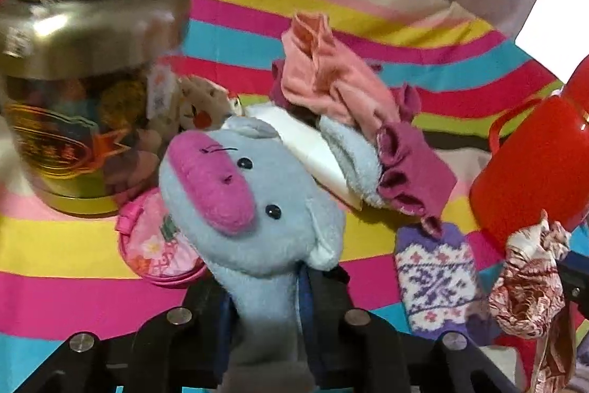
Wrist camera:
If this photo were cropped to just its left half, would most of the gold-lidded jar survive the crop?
Yes.
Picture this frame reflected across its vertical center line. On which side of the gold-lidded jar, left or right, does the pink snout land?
Left.
